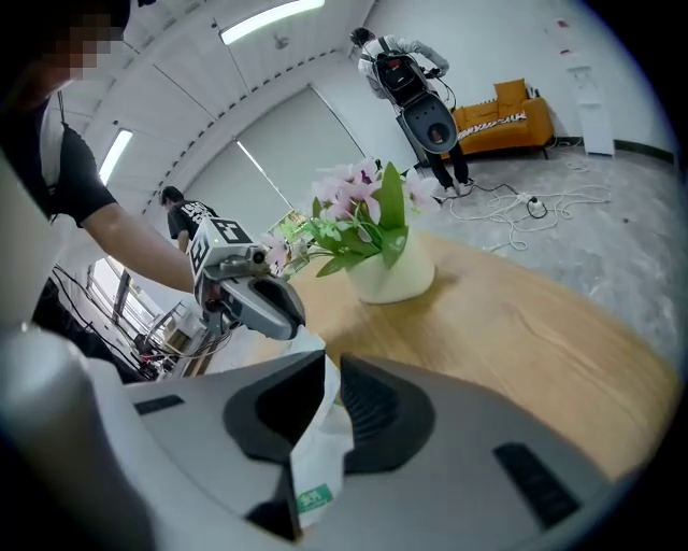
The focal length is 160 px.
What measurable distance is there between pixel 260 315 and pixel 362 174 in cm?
19.4

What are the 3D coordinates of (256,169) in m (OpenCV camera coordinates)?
(-1.486, -1.961, 2.521)

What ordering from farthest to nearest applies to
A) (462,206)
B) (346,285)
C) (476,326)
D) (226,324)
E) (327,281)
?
1. (462,206)
2. (327,281)
3. (346,285)
4. (226,324)
5. (476,326)

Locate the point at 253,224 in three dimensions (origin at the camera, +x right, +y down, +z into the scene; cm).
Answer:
(-164.6, -100.3, 292.6)

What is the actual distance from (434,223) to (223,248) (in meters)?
1.39

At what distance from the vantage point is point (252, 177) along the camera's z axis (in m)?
2.56

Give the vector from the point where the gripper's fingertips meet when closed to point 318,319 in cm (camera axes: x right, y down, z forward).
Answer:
(-2.7, 3.0, 19.2)

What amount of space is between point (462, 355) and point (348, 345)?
0.446 ft

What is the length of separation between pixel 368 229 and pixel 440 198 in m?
1.68

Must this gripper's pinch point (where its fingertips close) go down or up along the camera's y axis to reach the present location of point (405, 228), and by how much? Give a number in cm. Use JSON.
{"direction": "up", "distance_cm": 10.4}

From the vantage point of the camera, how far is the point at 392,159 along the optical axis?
2.71 m

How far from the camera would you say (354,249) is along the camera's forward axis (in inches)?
7.48

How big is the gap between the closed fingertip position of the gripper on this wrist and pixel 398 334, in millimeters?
107

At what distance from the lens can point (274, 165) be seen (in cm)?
255.6

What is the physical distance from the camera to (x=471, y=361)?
10.2cm

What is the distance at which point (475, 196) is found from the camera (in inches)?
39.27

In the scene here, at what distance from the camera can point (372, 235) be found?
17.8 cm

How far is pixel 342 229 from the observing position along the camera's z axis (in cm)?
16.2

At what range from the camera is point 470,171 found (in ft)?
4.28

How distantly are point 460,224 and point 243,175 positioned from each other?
3395 mm

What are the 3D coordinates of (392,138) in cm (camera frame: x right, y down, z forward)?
(109.6, -266.5, 251.4)

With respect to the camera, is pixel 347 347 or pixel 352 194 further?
pixel 347 347

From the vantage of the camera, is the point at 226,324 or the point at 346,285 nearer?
the point at 226,324

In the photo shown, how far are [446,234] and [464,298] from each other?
1.09 meters

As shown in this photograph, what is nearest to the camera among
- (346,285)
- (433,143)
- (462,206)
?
(346,285)

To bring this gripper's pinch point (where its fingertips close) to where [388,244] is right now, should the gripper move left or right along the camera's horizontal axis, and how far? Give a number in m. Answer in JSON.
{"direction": "right", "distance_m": 0.060}

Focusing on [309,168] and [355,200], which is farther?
[309,168]
